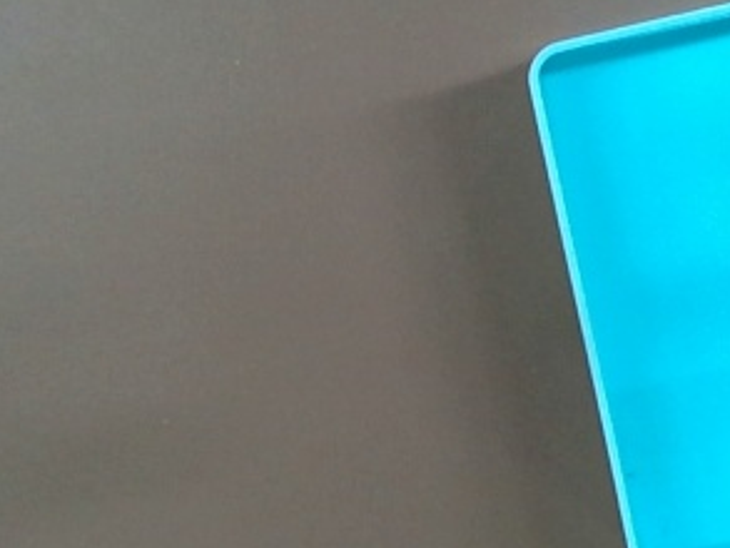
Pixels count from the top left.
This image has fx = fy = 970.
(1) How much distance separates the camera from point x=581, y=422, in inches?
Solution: Approximately 21.1 inches
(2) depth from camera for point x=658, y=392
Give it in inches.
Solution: Approximately 20.7 inches
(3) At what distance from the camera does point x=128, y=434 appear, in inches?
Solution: Approximately 22.3 inches
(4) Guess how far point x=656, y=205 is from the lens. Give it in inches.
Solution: Approximately 19.6 inches
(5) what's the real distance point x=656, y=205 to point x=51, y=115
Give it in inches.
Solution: Approximately 12.6 inches
